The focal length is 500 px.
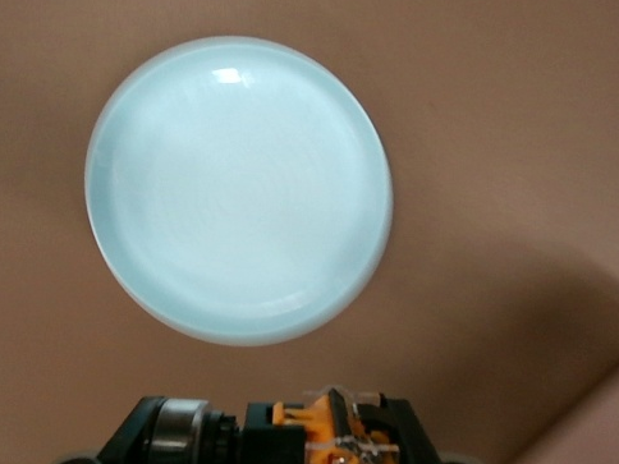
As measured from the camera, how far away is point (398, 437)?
0.133 meters

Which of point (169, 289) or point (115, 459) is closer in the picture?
point (115, 459)

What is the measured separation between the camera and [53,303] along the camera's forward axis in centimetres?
34.0

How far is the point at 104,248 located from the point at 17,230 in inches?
2.72

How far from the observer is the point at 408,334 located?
0.350m

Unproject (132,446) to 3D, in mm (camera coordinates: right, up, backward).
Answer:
(-46, -55, -125)

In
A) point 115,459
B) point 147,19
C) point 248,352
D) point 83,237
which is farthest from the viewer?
point 248,352

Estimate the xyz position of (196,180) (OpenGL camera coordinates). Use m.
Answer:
(-0.072, 0.033, -0.318)

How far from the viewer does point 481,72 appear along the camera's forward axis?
12.24 inches

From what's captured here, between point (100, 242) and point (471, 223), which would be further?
point (471, 223)

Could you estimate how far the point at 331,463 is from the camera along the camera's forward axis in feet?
0.402

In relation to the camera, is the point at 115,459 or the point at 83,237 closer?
the point at 115,459

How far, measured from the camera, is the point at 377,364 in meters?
0.356

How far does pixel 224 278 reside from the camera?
13.08 inches

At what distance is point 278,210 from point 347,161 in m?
0.054

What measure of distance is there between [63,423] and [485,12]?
405 mm

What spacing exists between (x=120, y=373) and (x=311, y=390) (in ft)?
0.455

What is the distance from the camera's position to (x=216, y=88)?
306 millimetres

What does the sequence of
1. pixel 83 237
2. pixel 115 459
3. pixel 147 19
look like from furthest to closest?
pixel 83 237 → pixel 147 19 → pixel 115 459

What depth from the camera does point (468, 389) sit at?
0.361 metres

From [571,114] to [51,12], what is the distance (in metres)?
0.327

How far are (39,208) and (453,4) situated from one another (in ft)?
0.960

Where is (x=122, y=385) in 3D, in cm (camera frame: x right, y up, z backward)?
(-13.6, -11.2, -35.5)
